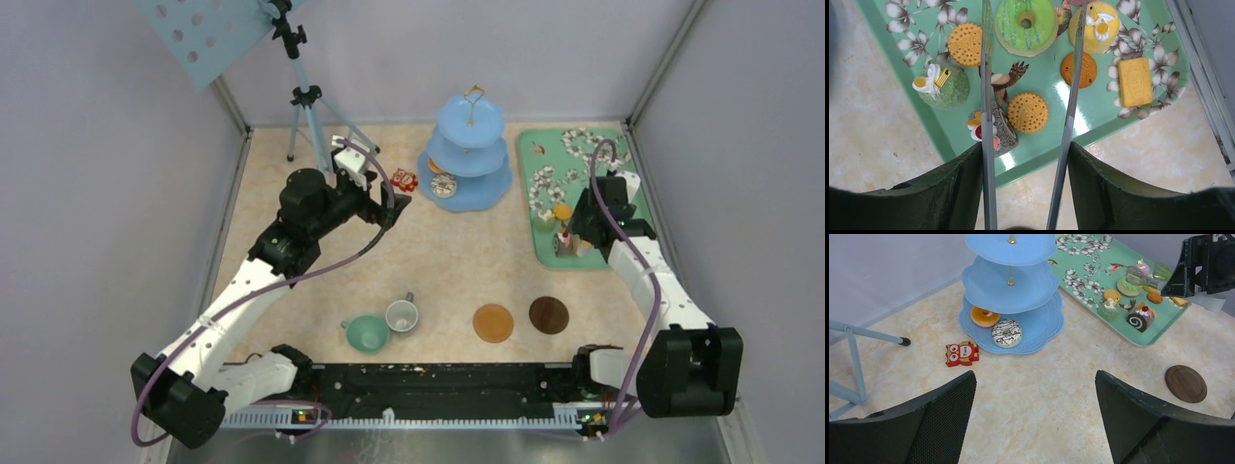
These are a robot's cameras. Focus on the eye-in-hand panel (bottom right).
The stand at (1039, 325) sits 15 in from the gripper's fingertips.
